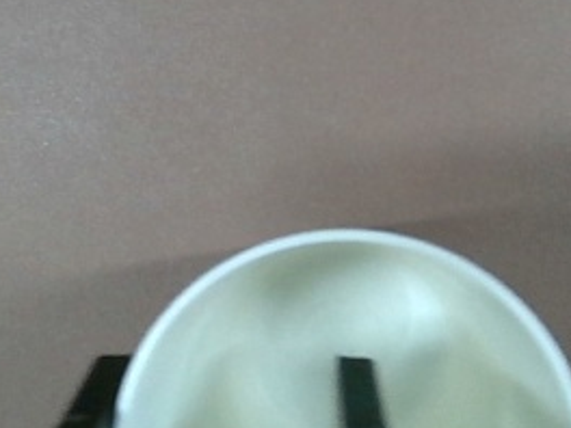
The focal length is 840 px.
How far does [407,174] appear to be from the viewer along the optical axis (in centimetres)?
21.7

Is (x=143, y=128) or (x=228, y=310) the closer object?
(x=228, y=310)

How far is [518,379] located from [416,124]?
0.246 feet

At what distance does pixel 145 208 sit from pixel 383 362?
0.236 ft

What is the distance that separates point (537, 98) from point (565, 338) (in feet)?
0.202

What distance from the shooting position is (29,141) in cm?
22.1

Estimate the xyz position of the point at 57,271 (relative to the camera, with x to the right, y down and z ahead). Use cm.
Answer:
(-6.0, 1.5, 22.3)

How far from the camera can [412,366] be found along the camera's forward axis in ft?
0.661

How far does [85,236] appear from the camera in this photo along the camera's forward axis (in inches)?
8.74

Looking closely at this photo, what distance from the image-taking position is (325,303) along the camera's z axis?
7.99 inches

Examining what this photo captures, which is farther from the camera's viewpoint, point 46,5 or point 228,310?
point 46,5

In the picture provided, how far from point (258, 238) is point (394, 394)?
2.02 inches

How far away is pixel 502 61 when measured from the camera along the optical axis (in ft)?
0.699

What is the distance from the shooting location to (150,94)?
218 mm

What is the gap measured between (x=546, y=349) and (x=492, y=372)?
0.027 m

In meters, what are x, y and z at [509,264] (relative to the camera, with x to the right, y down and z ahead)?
(0.057, 0.013, 0.217)

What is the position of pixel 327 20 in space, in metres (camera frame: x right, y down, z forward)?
(0.011, -0.050, 0.214)

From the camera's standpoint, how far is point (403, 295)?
0.660 feet

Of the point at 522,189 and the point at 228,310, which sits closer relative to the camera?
the point at 228,310

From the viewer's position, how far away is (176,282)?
22.2 centimetres

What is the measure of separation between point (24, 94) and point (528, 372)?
0.468ft
